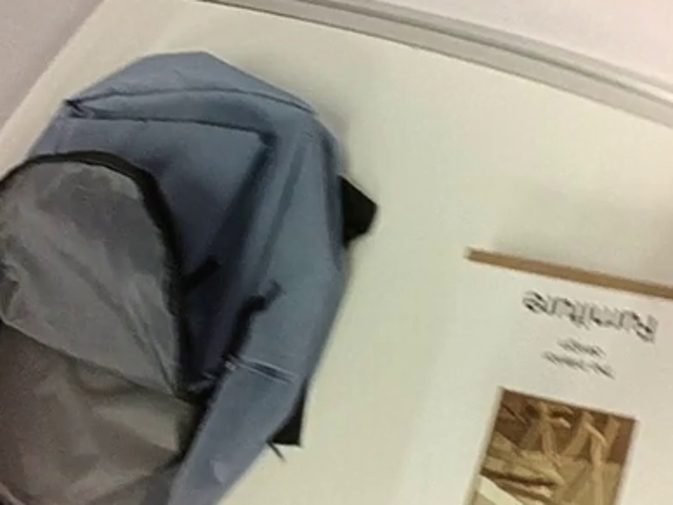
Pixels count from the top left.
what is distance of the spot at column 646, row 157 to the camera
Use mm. 368
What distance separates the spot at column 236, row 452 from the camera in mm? 362
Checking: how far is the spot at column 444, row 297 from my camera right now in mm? 380
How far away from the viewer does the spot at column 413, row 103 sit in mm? 453
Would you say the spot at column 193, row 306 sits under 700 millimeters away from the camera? yep
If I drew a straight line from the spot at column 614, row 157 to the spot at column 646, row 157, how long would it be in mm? 22
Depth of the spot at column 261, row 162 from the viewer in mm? 415
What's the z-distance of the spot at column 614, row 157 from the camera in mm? 377
